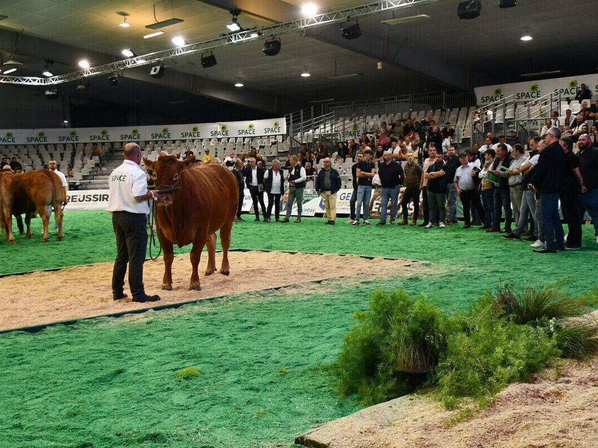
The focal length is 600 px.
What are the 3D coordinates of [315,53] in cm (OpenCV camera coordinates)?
(78, -820, 2880)

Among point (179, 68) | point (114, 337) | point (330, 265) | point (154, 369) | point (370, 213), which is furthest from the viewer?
point (179, 68)

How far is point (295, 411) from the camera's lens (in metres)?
3.46

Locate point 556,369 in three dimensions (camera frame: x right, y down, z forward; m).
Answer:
(1.50, 0.85, 3.51)

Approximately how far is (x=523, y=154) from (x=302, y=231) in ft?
18.5

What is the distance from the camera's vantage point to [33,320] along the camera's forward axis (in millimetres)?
6015

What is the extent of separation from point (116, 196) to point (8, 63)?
22.0 m

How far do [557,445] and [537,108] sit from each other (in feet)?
81.2

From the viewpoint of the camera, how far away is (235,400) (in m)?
3.67

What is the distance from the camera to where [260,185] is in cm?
1890

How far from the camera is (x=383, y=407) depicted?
322 centimetres

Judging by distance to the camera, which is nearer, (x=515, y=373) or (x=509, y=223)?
(x=515, y=373)

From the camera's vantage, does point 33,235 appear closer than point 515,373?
No

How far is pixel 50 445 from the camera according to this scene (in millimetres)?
3071

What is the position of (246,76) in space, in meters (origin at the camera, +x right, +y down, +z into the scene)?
(-3.04, -8.52, 34.54)

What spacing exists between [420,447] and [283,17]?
20923 millimetres

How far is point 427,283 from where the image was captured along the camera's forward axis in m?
7.42

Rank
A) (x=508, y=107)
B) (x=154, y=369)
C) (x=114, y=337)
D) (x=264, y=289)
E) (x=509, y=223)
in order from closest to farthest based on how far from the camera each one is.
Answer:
(x=154, y=369), (x=114, y=337), (x=264, y=289), (x=509, y=223), (x=508, y=107)

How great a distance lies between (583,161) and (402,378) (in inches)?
337

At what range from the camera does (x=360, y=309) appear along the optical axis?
6.15 m

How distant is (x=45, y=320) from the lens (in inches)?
237

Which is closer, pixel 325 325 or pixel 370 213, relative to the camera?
pixel 325 325

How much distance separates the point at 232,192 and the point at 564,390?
21.1 ft
